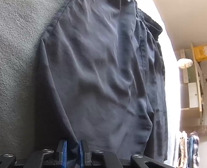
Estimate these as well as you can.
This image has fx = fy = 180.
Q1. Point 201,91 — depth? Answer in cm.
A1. 172.5 centimeters.

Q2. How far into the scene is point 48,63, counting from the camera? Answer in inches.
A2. 7.2 inches.

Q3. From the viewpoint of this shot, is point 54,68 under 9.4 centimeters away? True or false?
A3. False.

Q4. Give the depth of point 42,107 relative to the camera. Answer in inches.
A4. 6.4 inches.

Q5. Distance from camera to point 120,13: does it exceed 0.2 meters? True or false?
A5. True.

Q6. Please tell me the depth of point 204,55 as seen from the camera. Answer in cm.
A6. 169.3 centimeters.

